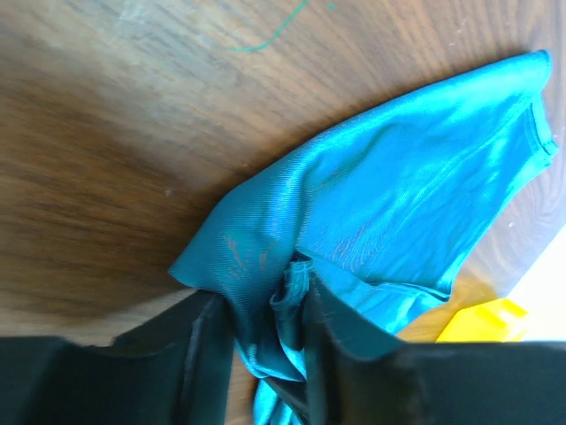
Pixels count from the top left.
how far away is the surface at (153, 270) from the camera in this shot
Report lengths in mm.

Around 125 millimeters.

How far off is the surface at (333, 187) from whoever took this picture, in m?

I'd say 0.15 meters.

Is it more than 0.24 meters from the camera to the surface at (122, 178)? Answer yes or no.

No

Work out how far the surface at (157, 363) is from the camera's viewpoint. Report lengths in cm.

About 5 centimeters from the camera.

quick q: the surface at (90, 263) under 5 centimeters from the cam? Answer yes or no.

No

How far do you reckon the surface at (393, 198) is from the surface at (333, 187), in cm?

Somewhere around 5 centimeters.

